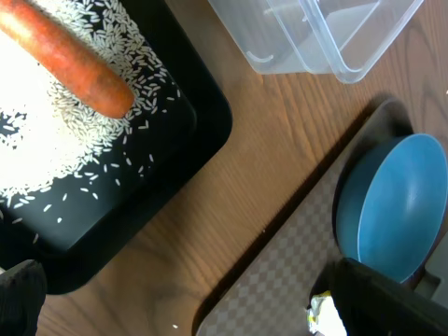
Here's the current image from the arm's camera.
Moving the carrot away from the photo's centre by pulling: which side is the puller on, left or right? Left.
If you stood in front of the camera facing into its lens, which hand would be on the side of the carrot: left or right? Right.
